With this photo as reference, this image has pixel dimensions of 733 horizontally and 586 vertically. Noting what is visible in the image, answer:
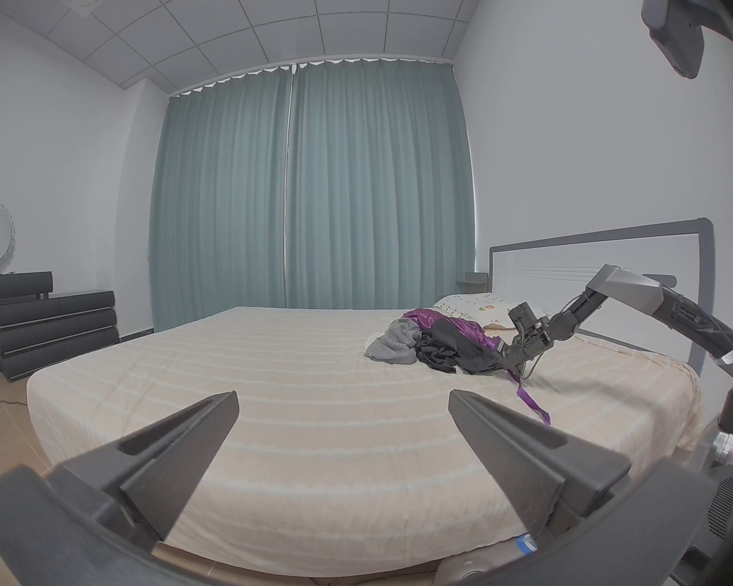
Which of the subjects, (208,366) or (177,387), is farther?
(208,366)

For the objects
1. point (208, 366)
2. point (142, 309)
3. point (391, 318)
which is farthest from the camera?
point (142, 309)

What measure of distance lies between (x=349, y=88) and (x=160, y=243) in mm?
2545

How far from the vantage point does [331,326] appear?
116.3 centimetres

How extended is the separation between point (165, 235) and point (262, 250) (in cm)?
120.9

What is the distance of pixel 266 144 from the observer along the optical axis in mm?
1809

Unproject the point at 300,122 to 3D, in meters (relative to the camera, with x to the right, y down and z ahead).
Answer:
(-0.589, -1.603, 1.796)

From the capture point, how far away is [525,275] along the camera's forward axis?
4.163ft

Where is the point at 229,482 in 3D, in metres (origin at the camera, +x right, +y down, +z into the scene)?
(-0.190, 0.280, 0.245)

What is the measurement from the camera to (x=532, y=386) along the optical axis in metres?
0.515

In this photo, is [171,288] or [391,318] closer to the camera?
[391,318]

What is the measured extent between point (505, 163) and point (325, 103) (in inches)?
66.39

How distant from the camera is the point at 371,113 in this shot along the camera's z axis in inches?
71.56

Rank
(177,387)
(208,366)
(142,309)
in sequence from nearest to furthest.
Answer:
(177,387) → (208,366) → (142,309)

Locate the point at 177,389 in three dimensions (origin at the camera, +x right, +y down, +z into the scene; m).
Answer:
(-0.467, 0.249, 0.444)

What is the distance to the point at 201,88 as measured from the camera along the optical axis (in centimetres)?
167.8

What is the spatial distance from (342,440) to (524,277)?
139.7 centimetres

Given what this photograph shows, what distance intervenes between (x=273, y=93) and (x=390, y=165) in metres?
1.449

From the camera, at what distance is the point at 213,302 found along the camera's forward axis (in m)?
1.960

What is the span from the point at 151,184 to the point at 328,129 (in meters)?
2.060

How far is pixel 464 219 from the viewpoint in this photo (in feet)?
6.462

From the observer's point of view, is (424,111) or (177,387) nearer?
(177,387)

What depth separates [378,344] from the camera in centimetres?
76.3
